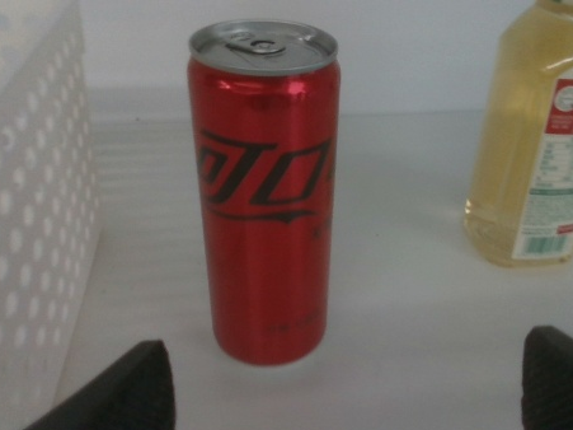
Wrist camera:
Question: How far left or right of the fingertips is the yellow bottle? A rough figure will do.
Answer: Right 0.11 m.

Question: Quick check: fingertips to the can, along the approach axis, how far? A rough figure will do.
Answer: 0.10 m.

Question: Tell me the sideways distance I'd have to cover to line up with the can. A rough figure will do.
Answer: Left 0.03 m.

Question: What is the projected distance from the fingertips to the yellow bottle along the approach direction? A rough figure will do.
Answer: 0.18 m.

